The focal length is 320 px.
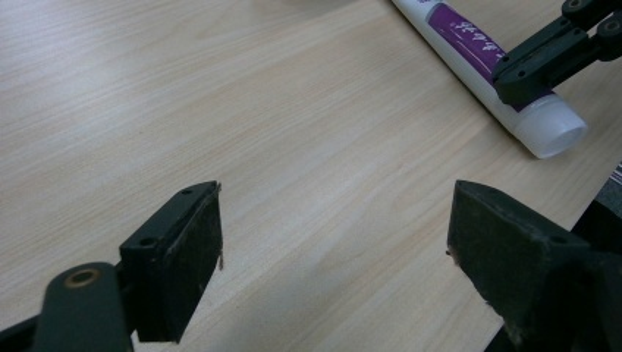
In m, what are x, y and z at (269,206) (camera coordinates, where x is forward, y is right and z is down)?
(0.156, -0.020, 0.015)

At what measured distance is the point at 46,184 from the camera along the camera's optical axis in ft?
0.492

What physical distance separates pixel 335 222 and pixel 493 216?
0.277 ft

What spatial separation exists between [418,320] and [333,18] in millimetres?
224

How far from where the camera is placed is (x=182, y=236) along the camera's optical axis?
0.074 m

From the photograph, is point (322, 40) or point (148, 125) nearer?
point (148, 125)

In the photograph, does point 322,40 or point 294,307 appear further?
point 322,40

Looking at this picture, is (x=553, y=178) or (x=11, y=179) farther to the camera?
(x=553, y=178)

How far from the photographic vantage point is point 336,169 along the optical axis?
0.565 feet

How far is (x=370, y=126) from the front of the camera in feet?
0.630

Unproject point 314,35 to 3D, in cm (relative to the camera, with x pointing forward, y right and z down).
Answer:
(23.8, 0.3, -10.5)

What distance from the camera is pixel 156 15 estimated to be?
0.233 metres

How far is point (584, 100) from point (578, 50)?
9.6 centimetres

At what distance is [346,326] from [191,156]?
0.368 ft

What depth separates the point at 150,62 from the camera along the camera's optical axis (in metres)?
0.204

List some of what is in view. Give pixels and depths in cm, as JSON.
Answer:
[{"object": "purple printed label", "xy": [490, 52], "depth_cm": 20.1}]

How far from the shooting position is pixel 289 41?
23.0 centimetres

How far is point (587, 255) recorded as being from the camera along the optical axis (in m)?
0.061
